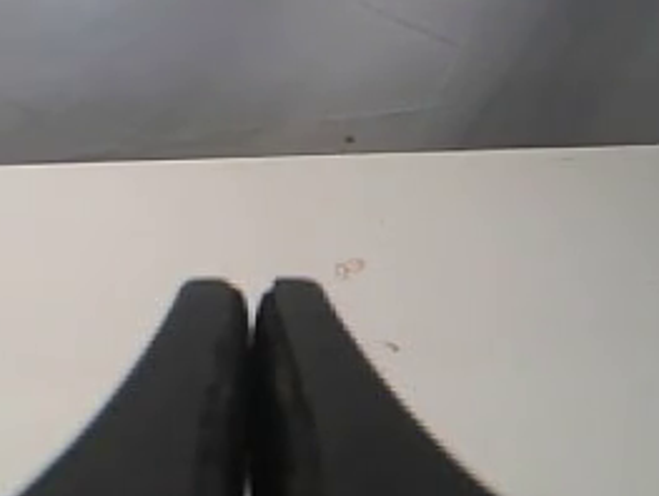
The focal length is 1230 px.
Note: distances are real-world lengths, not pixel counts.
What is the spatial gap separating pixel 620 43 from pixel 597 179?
1.002 feet

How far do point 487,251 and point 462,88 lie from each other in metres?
0.367

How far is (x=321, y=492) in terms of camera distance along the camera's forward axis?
8.1 centimetres

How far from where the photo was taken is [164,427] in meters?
0.088

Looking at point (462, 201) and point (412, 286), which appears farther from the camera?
point (462, 201)

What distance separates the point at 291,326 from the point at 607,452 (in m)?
0.396

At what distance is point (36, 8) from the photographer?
0.901 metres

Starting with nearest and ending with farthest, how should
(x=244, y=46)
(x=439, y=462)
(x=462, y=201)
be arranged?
(x=439, y=462) < (x=462, y=201) < (x=244, y=46)

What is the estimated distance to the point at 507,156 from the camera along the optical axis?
2.305 feet

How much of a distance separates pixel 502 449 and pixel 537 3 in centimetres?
52.1

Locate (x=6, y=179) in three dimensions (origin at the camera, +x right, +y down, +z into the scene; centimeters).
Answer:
(-18.2, -3.8, 68.5)

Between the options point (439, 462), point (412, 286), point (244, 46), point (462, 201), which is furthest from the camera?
point (244, 46)

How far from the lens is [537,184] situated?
2.212ft

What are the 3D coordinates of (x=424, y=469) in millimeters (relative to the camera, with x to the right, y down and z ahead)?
(6, 14, 85)

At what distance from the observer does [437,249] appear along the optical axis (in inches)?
24.16

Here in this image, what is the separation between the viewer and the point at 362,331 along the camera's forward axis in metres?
0.549

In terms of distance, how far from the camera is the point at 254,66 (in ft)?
3.068

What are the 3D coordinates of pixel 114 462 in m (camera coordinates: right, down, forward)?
(-0.014, 0.014, 0.083)

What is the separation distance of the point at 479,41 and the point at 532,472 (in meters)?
0.524

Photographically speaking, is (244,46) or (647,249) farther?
(244,46)

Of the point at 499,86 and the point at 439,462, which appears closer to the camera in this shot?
the point at 439,462

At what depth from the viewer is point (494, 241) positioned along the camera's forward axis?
2.027 feet
